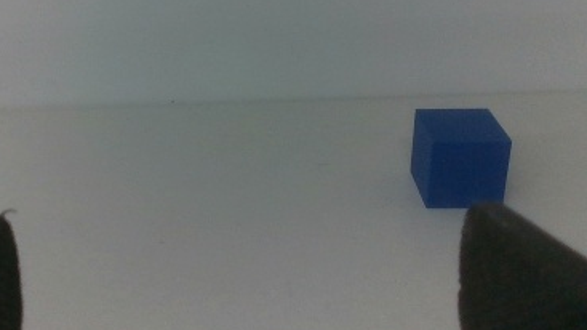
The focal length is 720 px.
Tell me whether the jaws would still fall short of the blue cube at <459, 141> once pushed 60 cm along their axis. No.
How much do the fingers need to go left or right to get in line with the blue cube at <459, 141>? Right: 151 mm.
